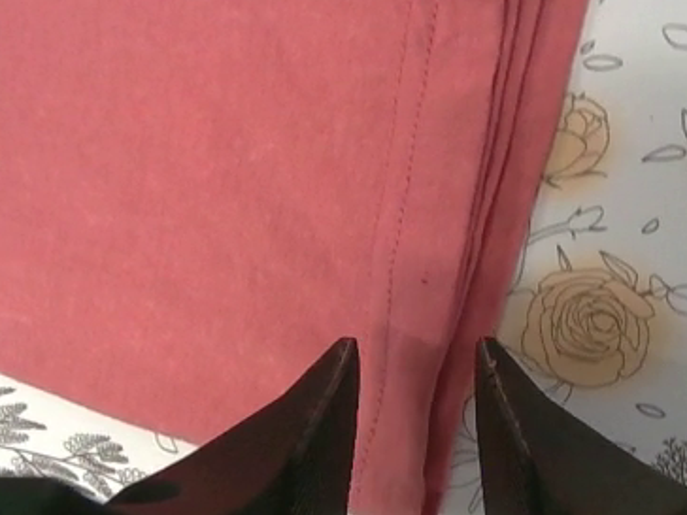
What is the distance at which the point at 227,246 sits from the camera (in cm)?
18.3

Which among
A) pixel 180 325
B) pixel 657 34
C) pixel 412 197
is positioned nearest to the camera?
pixel 657 34

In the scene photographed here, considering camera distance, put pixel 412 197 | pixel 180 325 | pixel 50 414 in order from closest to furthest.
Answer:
pixel 412 197
pixel 180 325
pixel 50 414

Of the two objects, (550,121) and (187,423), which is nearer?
(550,121)

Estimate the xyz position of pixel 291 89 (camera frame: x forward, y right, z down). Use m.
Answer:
(0.169, -0.011, -0.038)

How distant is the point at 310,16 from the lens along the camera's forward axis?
0.541 ft

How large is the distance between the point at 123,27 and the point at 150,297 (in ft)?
0.217

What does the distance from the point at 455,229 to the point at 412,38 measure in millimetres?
42

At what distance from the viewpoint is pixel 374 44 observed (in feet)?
0.526

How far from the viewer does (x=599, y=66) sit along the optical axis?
0.476 feet

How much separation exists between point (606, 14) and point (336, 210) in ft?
0.233

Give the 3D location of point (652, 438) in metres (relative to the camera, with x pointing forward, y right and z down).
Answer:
(0.152, 0.066, 0.039)

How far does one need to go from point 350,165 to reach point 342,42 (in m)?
0.027

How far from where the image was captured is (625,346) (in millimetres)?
151

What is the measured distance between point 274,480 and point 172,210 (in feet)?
0.386

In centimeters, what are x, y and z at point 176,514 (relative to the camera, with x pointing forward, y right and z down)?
(6.8, -1.5, 2.3)

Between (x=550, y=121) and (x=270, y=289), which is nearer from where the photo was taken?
(x=550, y=121)

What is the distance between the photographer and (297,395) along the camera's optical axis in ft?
0.367

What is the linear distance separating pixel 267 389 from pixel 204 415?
0.020 metres

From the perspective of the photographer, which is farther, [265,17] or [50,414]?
[50,414]

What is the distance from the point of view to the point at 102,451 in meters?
0.209

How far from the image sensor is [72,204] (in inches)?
7.77

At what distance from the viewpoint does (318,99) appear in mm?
167
